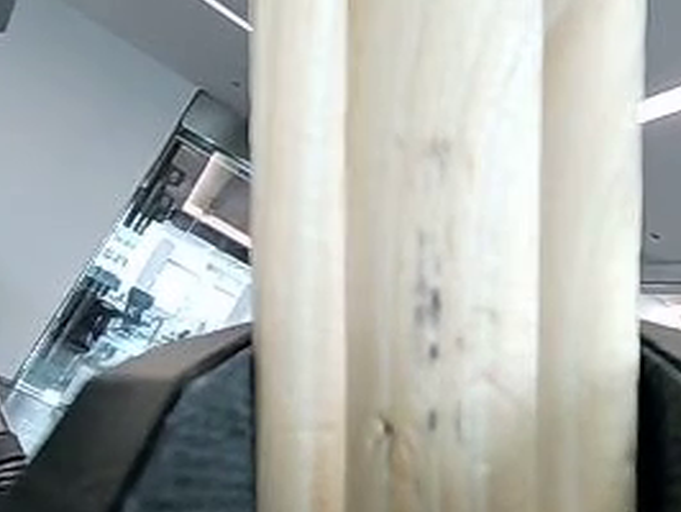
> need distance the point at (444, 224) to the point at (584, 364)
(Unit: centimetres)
Roughly 2.0 centimetres in a straight line.
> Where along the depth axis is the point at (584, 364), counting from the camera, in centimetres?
It's 7.7 centimetres away.
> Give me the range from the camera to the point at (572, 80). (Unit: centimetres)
7.8 centimetres, roughly.
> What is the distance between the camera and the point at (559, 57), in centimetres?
Around 7.9 centimetres.
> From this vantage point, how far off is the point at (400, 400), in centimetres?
7.8 centimetres from the camera.
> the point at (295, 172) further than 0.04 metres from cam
Yes
